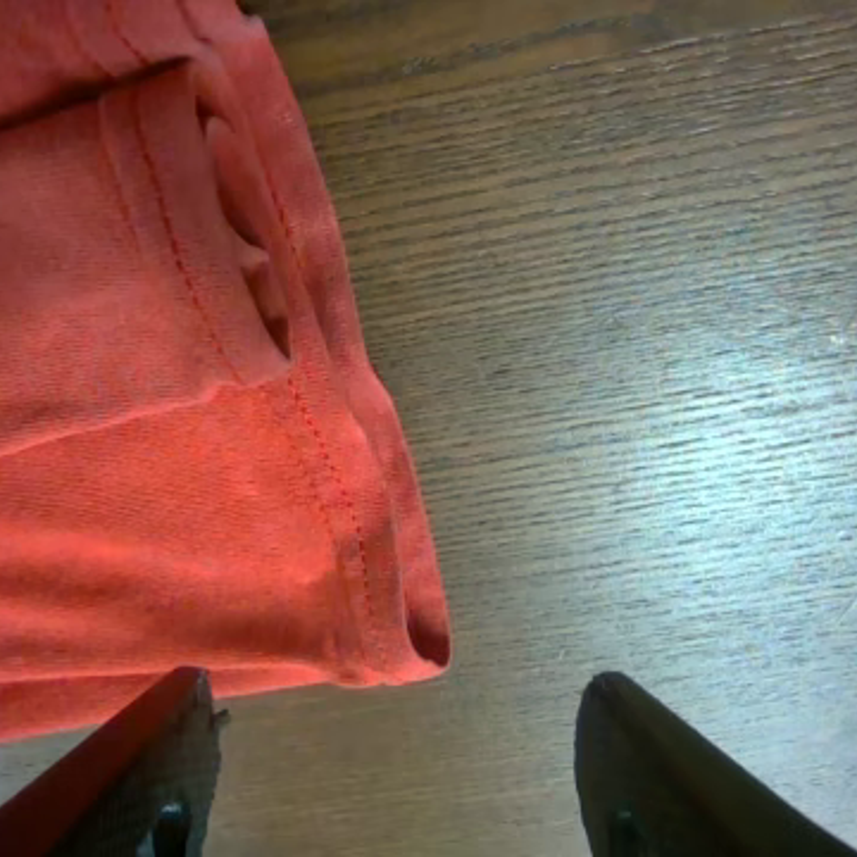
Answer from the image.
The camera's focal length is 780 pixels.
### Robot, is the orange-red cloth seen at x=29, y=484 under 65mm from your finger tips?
No.

